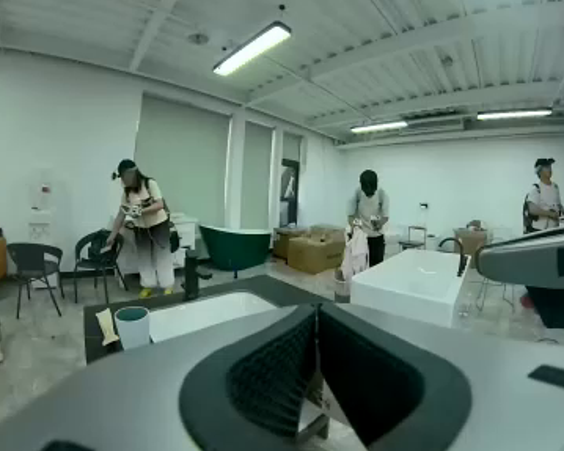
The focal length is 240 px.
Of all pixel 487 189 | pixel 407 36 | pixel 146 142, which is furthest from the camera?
pixel 487 189

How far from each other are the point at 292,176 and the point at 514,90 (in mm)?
4563

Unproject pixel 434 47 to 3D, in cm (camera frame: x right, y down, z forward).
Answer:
(168.8, -197.7, 187.7)

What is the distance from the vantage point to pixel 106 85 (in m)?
2.45

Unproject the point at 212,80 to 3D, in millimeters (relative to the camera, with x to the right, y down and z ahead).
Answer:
(-1148, -2237, 3288)

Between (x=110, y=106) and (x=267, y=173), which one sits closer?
(x=110, y=106)

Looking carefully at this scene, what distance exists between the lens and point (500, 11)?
1.00m

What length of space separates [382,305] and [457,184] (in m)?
4.16

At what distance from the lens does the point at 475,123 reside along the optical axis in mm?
3593

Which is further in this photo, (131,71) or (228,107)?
(228,107)

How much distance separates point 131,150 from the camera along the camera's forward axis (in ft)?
9.46

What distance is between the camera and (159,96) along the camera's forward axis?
119.22 inches

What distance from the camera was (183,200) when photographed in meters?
3.66

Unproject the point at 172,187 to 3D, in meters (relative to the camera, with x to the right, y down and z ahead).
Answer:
(-1.696, -0.544, 3.495)

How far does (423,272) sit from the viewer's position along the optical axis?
234.9cm

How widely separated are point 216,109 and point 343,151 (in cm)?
353.5

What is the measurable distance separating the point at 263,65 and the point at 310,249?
2755mm

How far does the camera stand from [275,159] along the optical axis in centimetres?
478.6

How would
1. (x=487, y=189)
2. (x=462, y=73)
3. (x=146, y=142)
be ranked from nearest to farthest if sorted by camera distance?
(x=462, y=73) < (x=146, y=142) < (x=487, y=189)

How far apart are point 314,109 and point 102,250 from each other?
4.25 metres

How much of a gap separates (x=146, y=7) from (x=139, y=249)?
231.0 cm

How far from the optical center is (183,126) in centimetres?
344.3

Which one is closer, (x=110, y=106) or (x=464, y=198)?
(x=110, y=106)
